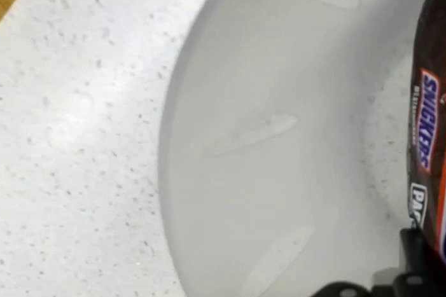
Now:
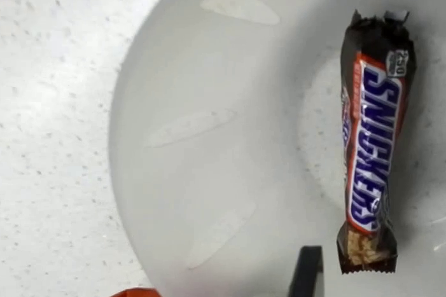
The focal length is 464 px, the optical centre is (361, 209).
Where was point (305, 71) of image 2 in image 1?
[376, 70]
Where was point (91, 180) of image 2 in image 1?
[125, 201]
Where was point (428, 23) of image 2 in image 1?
out of view
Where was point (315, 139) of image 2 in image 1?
[384, 150]
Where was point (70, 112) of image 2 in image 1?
[106, 124]
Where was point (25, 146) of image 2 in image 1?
[54, 163]
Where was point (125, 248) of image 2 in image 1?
[160, 278]
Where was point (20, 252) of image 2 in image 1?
[45, 282]
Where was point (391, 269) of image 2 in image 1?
moved
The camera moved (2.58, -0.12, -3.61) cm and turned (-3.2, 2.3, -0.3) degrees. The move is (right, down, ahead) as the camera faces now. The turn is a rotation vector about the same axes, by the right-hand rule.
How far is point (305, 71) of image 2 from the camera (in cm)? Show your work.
Match in image 1: (376, 70)
Lens distortion: small
With the camera's turn undone = (376, 70) rotated by (3.2, -2.3, 0.3) degrees = (358, 41)
Parallax in x = 358 - 305 = 53 px
Pixels from centre = 358 - 361 = -3 px
Depth = (focal length * move right - pixels from centre * move ahead) / parallax = (464 * 2.58 - (-3) * (-3.61)) / 53 = (1197.12 - 10.83) / 53 = 1186.29 / 53 = 22.4 cm
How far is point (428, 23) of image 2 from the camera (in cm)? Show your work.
Match in image 1: out of view, so can't triangulate
Estimated depth ~ 20.6 cm
